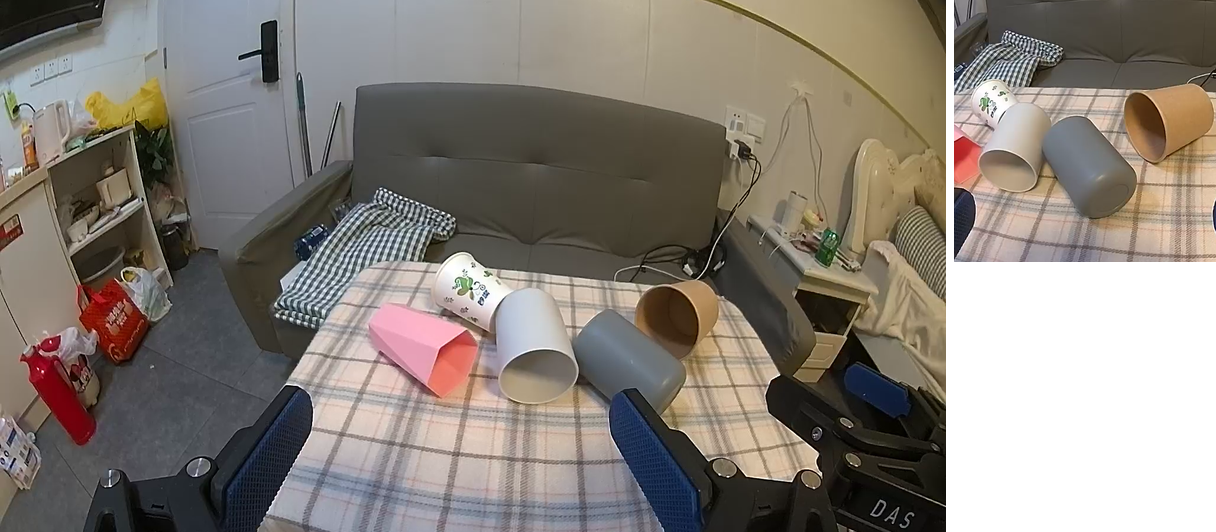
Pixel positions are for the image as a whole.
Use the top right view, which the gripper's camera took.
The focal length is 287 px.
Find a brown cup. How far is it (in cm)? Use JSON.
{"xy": [1167, 119], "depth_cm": 30.3}
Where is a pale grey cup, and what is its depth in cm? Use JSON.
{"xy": [1016, 152], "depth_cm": 29.3}
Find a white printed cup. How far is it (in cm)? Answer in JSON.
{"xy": [993, 102], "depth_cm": 39.0}
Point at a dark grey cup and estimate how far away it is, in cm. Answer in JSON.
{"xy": [1090, 166], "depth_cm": 27.1}
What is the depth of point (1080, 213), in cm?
29.7
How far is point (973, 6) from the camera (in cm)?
124.3
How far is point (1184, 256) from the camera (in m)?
0.24
